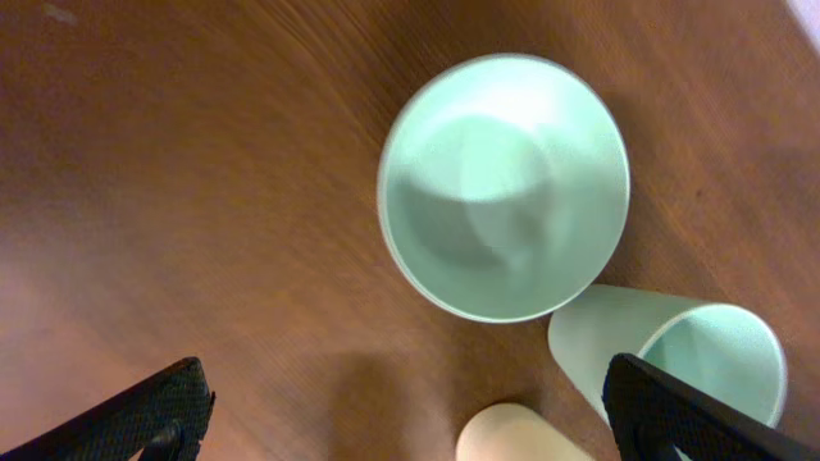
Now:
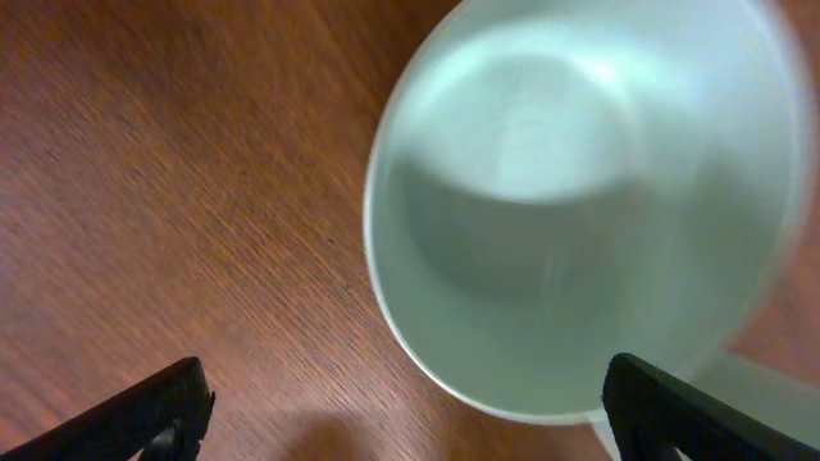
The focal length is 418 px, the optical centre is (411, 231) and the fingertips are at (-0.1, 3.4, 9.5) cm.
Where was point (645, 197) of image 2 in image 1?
[559, 193]
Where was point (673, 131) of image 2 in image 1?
[566, 152]
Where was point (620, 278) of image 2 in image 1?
[551, 244]
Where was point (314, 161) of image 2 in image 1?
[350, 187]
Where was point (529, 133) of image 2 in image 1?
[479, 161]
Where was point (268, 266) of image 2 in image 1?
[325, 253]
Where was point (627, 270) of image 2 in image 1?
[554, 238]
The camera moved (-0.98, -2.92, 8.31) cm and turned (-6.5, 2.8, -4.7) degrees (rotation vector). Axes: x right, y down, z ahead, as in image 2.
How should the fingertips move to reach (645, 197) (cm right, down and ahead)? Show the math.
Match in image 1: (559, 193)
Lens distortion: small
With the camera's turn undone = (559, 193) rotated by (6.5, -2.8, 4.7) degrees = (543, 157)
Shift in x = 543 − 645 = -102 px
Pixels from centre = 543 − 411 = 132 px
Depth = (focal length × move right − pixels from centre × move ahead) / shift = (418 × (-0.98) − 132 × 8.31) / (-102) = (-409.64 − 1096.92) / (-102) = -1506.56 / (-102) = 14.8 cm
Right of the camera = (x − centre x) × depth / focal length = (645 − 411) × 14.8 / 418 = 8.3 cm
Down from the camera = (y − centre y) × depth / focal length = (197 − 231) × 14.8 / 418 = -1.2 cm
Offset = (right, down, depth) − fingertips = (8.3, -1.2, 14.8) − (-0.1, 3.4, 9.5) = (8.4, -4.6, 5.3) cm
Between the fingers? no
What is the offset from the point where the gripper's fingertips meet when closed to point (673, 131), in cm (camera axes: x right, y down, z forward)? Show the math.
Match in image 1: (566, 152)
Lens distortion: small
With the camera's turn undone = (566, 152) rotated by (6.5, -2.8, 4.7) degrees = (555, 116)
Shift in x = 555 − 673 = -118 px
Pixels from centre = 555 − 411 = 144 px
Depth = (focal length × move right − pixels from centre × move ahead) / shift = (418 × (-0.98) − 144 × 8.31) / (-118) = (-409.64 − 1196.64) / (-118) = -1606.28 / (-118) = 13.6 cm
Right of the camera = (x − centre x) × depth / focal length = (673 − 411) × 13.6 / 418 = 8.5 cm
Down from the camera = (y − centre y) × depth / focal length = (131 − 231) × 13.6 / 418 = -3.3 cm
Offset = (right, down, depth) − fingertips = (8.5, -3.3, 13.6) − (-0.1, 3.4, 9.5) = (8.6, -6.7, 4.1) cm
Between the fingers? no
